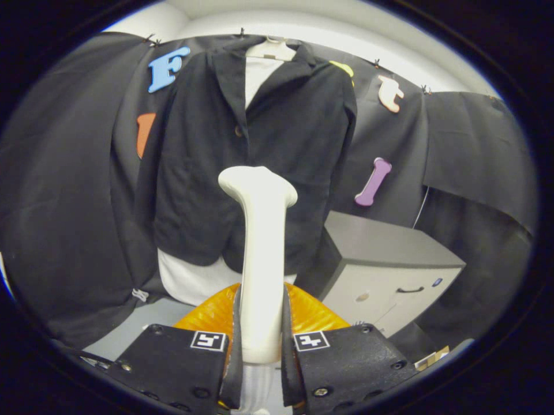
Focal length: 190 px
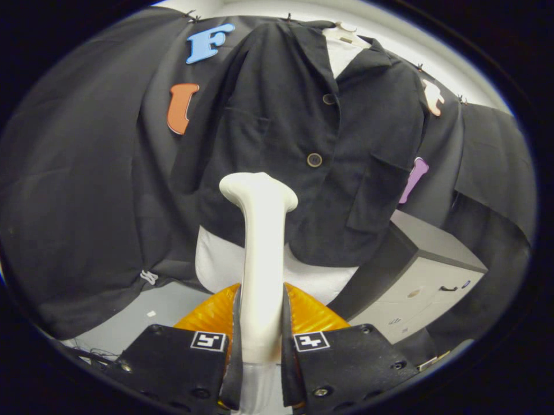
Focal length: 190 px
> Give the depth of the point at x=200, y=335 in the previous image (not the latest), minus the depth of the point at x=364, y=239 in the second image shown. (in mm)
-251 mm
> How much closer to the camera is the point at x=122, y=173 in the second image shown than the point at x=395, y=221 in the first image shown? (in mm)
332 mm
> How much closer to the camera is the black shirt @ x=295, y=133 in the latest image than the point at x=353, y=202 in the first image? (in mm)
648 mm
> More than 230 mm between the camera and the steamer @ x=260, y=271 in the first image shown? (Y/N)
N
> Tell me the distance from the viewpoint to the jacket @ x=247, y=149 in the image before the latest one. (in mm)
308 mm
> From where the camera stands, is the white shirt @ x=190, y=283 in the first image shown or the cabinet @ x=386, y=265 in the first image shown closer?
the cabinet
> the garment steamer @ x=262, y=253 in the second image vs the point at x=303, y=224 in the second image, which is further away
the point at x=303, y=224 in the second image
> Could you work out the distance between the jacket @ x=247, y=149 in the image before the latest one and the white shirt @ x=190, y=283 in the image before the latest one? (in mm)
347 mm
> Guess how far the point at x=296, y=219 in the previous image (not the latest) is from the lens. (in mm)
353 mm
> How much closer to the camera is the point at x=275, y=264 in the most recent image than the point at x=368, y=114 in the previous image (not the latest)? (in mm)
613 mm
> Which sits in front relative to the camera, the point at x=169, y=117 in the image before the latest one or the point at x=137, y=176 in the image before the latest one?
the point at x=169, y=117 in the image before the latest one
